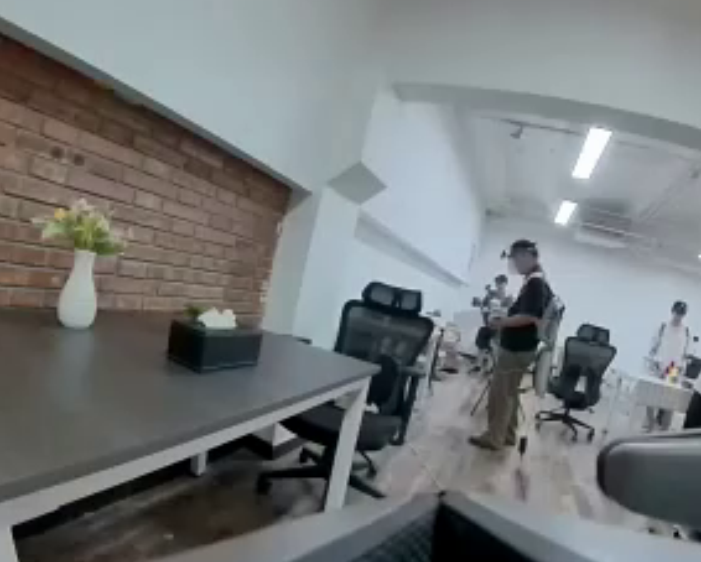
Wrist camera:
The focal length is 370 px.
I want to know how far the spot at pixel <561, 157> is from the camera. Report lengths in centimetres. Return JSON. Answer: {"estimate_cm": 393.8}
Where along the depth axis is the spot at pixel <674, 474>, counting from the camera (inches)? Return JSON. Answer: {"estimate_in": 2.7}
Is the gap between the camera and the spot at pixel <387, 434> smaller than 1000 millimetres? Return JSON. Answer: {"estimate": false}
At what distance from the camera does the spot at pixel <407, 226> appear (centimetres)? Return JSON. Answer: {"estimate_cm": 315.3}
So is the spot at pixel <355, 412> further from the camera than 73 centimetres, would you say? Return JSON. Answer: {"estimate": true}
